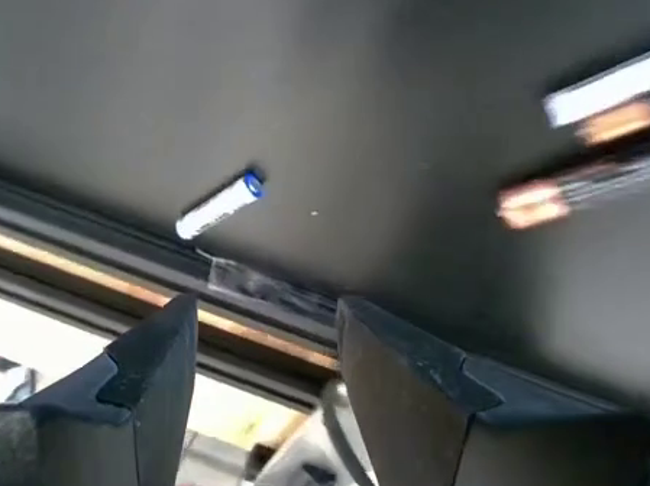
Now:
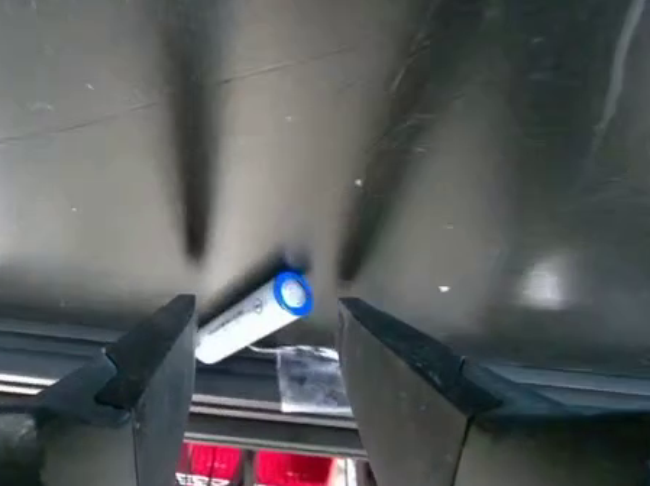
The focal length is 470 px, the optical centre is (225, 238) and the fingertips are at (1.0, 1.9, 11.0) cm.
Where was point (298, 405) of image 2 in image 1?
[220, 287]
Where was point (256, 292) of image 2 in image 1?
[224, 191]
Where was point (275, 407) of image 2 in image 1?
[202, 285]
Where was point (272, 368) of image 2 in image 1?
[206, 263]
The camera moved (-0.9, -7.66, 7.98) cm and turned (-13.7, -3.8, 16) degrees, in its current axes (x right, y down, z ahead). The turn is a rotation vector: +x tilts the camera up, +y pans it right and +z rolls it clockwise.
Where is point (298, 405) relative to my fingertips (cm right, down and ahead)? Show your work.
Same point in image 1: (220, 287)
Lens distortion: small
Corrected for the turn = (220, 287) rotated by (13.7, 3.8, -16) degrees = (249, 171)
Shift in y = 171 - 405 = -234 px
Pixels from centre = 171 - 238 = -67 px
Depth = (focal length × move down - pixels from centre × move ahead) / shift = (470 × (-7.66) - (-67) × 7.98) / (-234) = (-3600.2 - (-534.66)) / (-234) = -3065.54 / (-234) = 13.1 cm
Right of the camera = (x - centre x) × depth / focal length = (298 - 225) × 13.1 / 470 = 2.0 cm
Down from the camera = (y - centre y) × depth / focal length = (405 - 238) × 13.1 / 470 = 4.7 cm
Offset = (right, down, depth) - fingertips = (2.0, 4.7, 13.1) - (1.0, 1.9, 11.0) = (1.0, 2.8, 2.1) cm
Would closing now pinch that exact spot? no
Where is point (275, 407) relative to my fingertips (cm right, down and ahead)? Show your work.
Same point in image 1: (202, 285)
Lens distortion: small
Corrected for the turn = (202, 285) rotated by (13.7, 3.8, -16) degrees = (231, 174)
Shift in y = 174 - 407 = -233 px
Pixels from centre = 174 - 238 = -64 px
Depth = (focal length × move down - pixels from centre × move ahead) / shift = (470 × (-7.66) - (-64) × 7.98) / (-233) = (-3600.2 - (-510.72)) / (-233) = -3089.48 / (-233) = 13.3 cm
Right of the camera = (x - centre x) × depth / focal length = (275 - 225) × 13.3 / 470 = 1.4 cm
Down from the camera = (y - centre y) × depth / focal length = (407 - 238) × 13.3 / 470 = 4.8 cm
Offset = (right, down, depth) - fingertips = (1.4, 4.8, 13.3) - (1.0, 1.9, 11.0) = (0.4, 2.9, 2.3) cm
Would closing now pinch that exact spot? no
